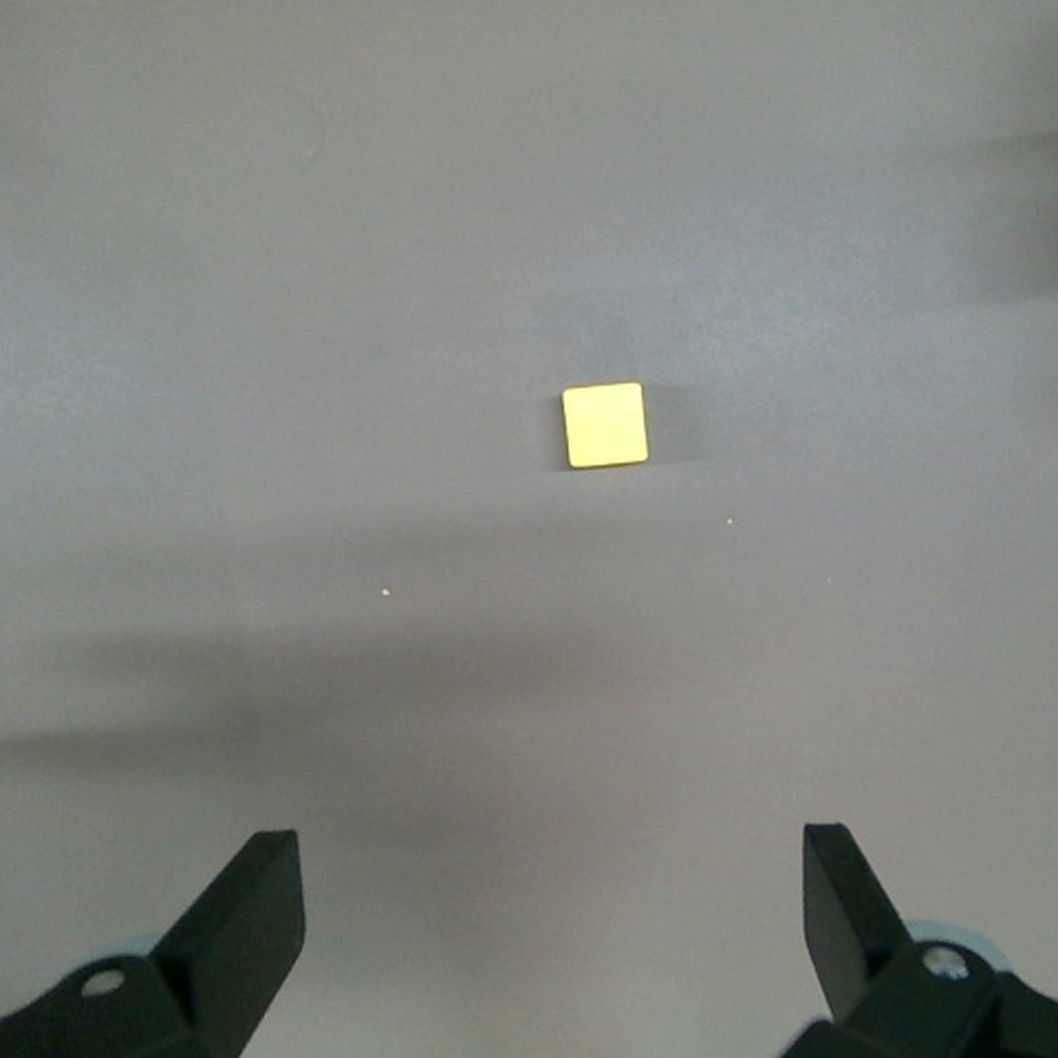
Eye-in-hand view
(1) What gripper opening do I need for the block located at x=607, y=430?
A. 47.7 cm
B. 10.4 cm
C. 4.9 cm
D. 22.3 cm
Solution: C
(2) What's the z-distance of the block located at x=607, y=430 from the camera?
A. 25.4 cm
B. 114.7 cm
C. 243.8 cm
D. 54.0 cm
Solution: D
